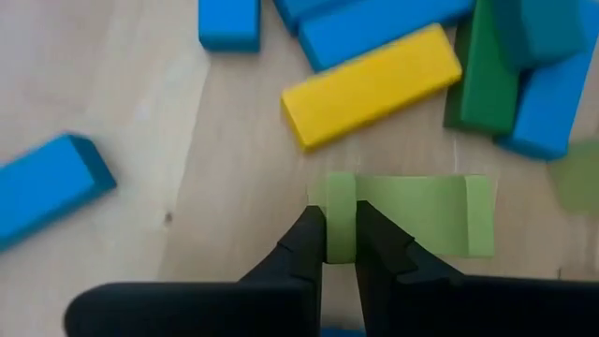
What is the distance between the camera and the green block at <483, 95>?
The green block at <483, 95> sits about 127 mm away.
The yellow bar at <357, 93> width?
That'd be about 25 mm.
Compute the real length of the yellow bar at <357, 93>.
76 mm or so.
